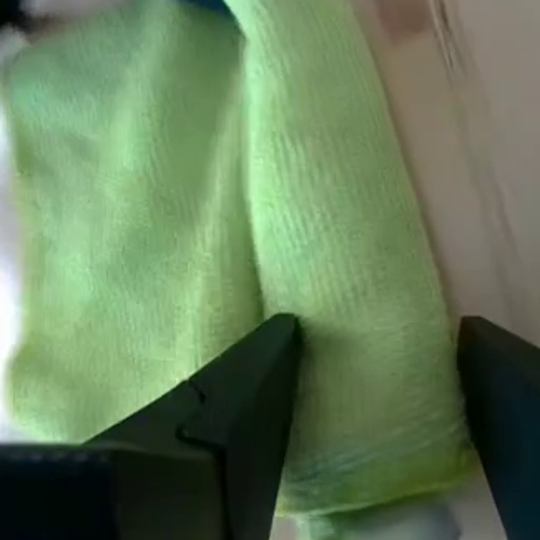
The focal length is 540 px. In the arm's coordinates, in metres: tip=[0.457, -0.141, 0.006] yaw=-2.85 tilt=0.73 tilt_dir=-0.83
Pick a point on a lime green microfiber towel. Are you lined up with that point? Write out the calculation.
Lime green microfiber towel: at (218, 201)
Where the gripper would land if lowered vertically: (388, 343)
Offset right in the image: about -0.043 m
Offset up in the image: about 0.037 m
Image right, in the arm's axes = (cos(yaw), sin(yaw)) = (cos(-2.85), sin(-2.85)) = (-0.958, -0.287)
Image up, in the arm's axes = (-sin(yaw), cos(yaw)) = (0.287, -0.958)
Move = offset right * image right + offset up * image up = -0.043 * (-0.958, -0.287) + 0.037 * (0.287, -0.958) = (0.052, -0.023) m
Goal = tip + move = (0.457, -0.141) + (0.052, -0.023) = (0.509, -0.164) m
Distance to move = sqrt(0.052^2 + (-0.023)^2) = 0.057 m
Lined up (within 0.02 m)? 0.057 >= 0.02, so no
